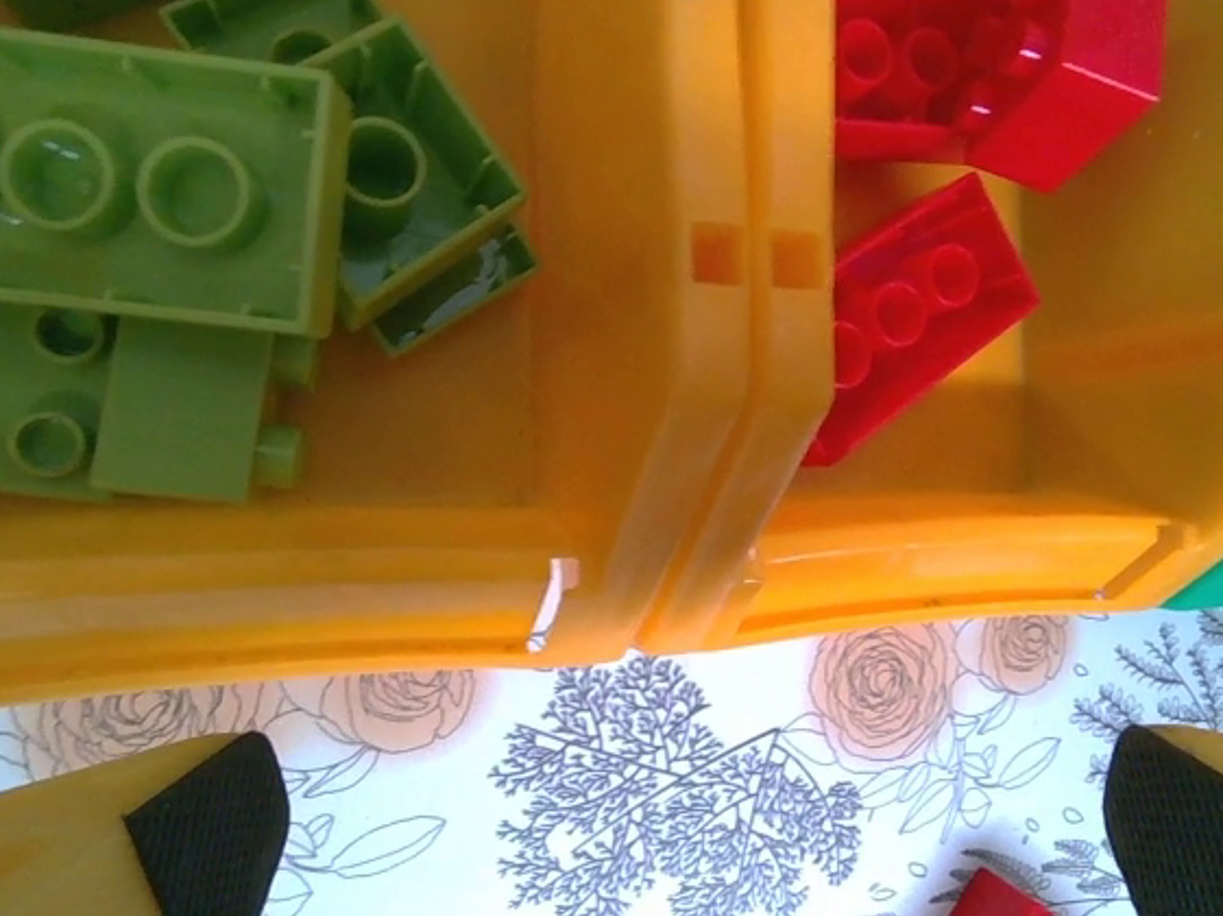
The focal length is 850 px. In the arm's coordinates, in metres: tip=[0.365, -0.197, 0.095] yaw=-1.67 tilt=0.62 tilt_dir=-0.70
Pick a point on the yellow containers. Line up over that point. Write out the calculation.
Yellow containers: pixel (626, 568)
Where the gripper would land: (580, 686)
Offset right in the picture ≈ 0.002 m
Offset up in the picture ≈ 0.020 m
Picture right, in the arm's axes = (cos(yaw), sin(yaw)) = (cos(-1.67), sin(-1.67)) = (-0.099, -0.995)
Picture up, in the arm's axes = (-sin(yaw), cos(yaw)) = (0.995, -0.099)
Move = offset right × picture right + offset up × picture up = 0.002 × (-0.099, -0.995) + 0.020 × (0.995, -0.099) = (0.020, -0.004) m
Goal = tip + move = (0.365, -0.197) + (0.020, -0.004) = (0.385, -0.201) m
Distance to move = √(0.020² + (-0.004)²) = 0.02040 m
Lined up before the move (within 0.02 m)? 0.02040 ≥ 0.02, so no
